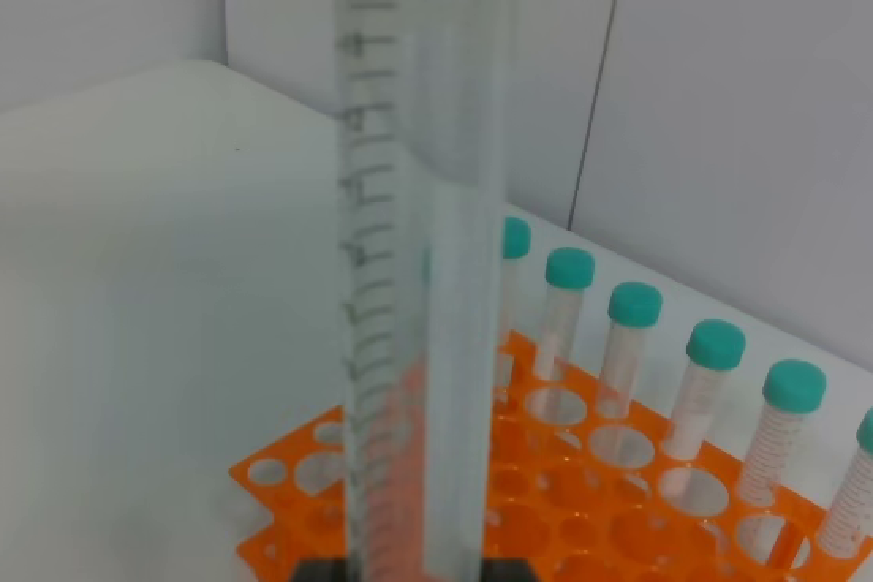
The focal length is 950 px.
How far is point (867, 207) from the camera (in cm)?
51.1
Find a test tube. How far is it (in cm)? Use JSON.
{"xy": [634, 307], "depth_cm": 38.7}
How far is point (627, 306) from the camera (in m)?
0.388
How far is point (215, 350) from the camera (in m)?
0.542
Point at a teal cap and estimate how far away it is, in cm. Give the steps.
Location: (796, 383)
Edge pixels: (788, 412), (801, 361)
Size in the image = √((801 - 788)² + (412 - 361)²) = 53 px
Real size ≈ 2.0 cm
Depth = focal length × real size / size in the image = 950 × 2.0 / 53 = 35.8 cm
